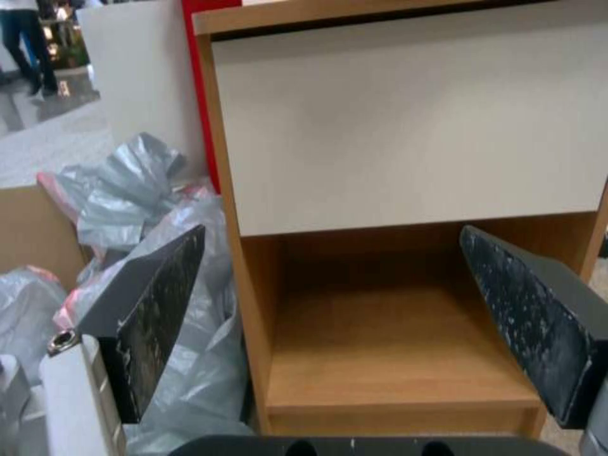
- Estimate the camera's range to the spot at (76, 187). Give it in inches. Roughly is fine. Number only.
= 26
- If I'm looking through this camera, how far away is the spot at (382, 378)? Give it in inches. Roughly is fine. Number only.
= 18
- dist the spot at (536, 167) to the spot at (76, 187)? Give it in inches. Roughly is fine. Number only.
= 32
- Give me the range from the camera to the spot at (536, 167). Give it in inches. Roughly is fine. Number only.
= 12
